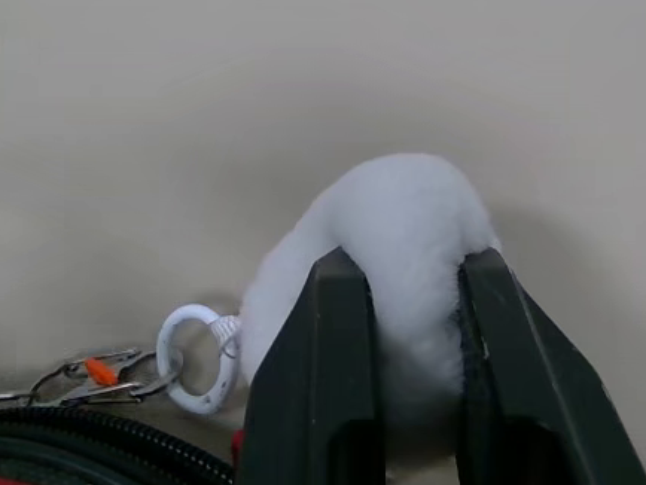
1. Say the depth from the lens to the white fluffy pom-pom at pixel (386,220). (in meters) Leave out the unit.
0.078
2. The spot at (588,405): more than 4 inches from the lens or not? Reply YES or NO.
NO
